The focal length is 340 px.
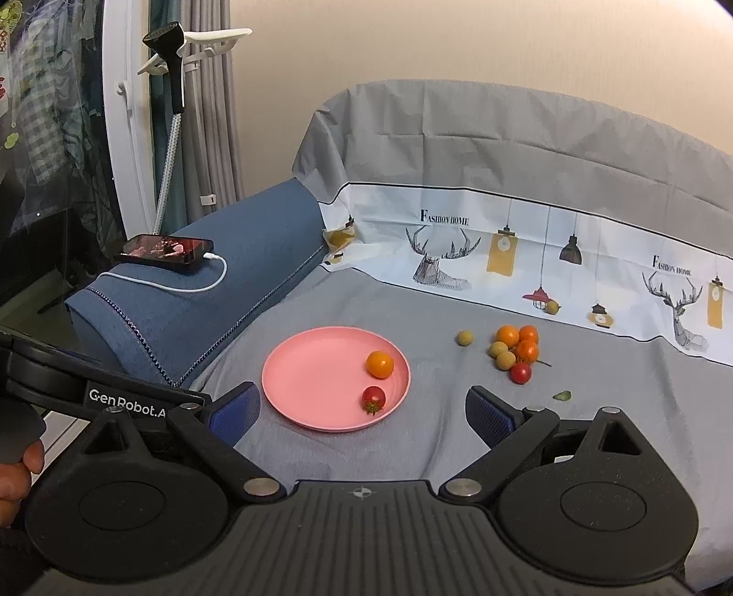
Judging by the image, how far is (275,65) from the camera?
2.934 feet

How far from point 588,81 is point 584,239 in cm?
44.1

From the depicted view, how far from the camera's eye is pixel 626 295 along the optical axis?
2.006 ft

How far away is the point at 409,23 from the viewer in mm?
707

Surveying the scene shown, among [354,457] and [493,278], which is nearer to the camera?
[354,457]

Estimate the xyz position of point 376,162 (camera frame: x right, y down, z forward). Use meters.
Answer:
(0.029, -0.343, 0.761)

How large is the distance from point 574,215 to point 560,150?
15.3 cm

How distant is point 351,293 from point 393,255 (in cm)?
18.5

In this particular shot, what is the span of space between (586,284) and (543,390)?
36.0cm

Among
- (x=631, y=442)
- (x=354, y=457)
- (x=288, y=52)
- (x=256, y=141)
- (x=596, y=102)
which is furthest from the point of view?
(x=256, y=141)

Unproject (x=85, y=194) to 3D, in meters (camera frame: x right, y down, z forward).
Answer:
(-1.530, -0.619, 1.343)

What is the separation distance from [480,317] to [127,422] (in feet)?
1.957

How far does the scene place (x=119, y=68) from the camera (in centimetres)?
70.4

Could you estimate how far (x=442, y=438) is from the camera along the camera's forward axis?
14.99 inches

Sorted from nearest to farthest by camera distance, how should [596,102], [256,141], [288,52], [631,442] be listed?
[631,442], [596,102], [288,52], [256,141]

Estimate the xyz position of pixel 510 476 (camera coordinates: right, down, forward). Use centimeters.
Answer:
(3.0, 3.5, 6.0)

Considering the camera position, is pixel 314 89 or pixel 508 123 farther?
pixel 314 89

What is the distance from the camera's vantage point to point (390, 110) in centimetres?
72.3

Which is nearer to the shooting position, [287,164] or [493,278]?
[493,278]

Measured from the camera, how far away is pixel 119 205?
0.938 meters

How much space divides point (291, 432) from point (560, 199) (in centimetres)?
71.8

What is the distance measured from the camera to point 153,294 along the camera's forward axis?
0.383 meters

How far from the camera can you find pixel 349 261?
77.6 centimetres
